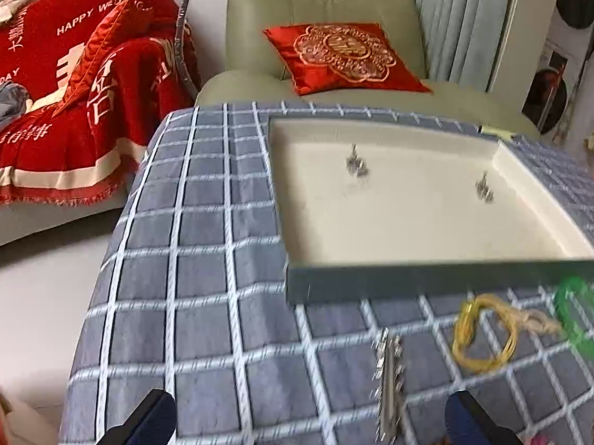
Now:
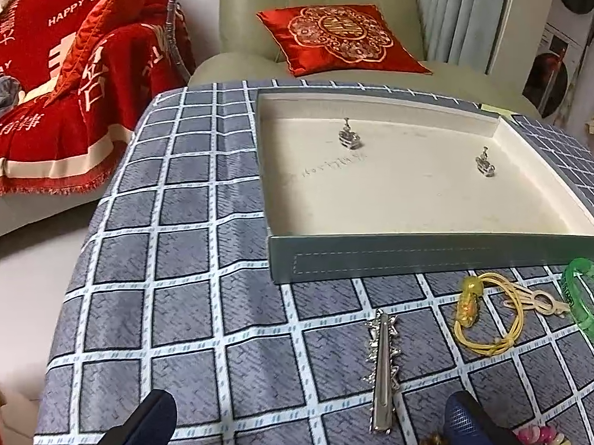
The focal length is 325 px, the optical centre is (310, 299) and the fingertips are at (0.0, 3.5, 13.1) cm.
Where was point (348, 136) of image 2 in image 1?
[355, 162]
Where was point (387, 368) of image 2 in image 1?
[392, 383]
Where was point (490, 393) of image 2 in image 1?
[485, 405]
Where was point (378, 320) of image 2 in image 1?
[384, 339]
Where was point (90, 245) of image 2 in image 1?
[111, 264]
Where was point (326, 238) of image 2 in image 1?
[338, 266]
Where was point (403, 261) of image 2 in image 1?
[407, 285]
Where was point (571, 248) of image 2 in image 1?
[564, 269]
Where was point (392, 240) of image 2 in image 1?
[397, 266]
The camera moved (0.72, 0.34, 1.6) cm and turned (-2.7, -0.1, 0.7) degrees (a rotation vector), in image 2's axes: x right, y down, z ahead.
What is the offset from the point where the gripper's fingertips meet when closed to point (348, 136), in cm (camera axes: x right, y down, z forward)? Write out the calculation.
In image 1: (355, 162)
Lens distortion: too large to triangulate
Depth ≈ 25.8 cm
Right of the camera ≈ 3.3 cm
Down from the camera ≈ -14.3 cm
From the fingertips = (right, down, depth) - fingertips = (3.3, -14.3, 25.8) - (0.0, 3.5, 13.1) = (3.3, -17.8, 12.7) cm
Is that point where the fingertips would close? no
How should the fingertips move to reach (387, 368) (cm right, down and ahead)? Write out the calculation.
In image 1: (392, 383)
Lens distortion: small
With the camera's turn undone = (392, 383) rotated by (2.7, 0.1, -0.7) degrees = (393, 366)
Disparity in x = 393 - 387 = 6 px, too small to triangulate
Depth ≈ 14.5 cm
Right of the camera ≈ 3.6 cm
Down from the camera ≈ 3.2 cm
From the fingertips = (right, down, depth) - fingertips = (3.6, 3.2, 14.5) - (0.0, 3.5, 13.1) = (3.6, -0.3, 1.4) cm
Is that point where the fingertips would close? maybe
